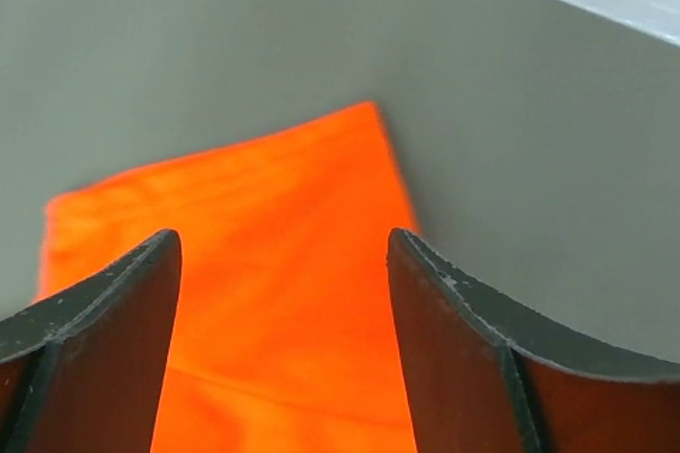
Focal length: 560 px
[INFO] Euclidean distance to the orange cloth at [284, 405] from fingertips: 3.9 inches
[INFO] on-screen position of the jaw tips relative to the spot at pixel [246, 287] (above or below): above
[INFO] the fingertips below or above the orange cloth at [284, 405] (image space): above
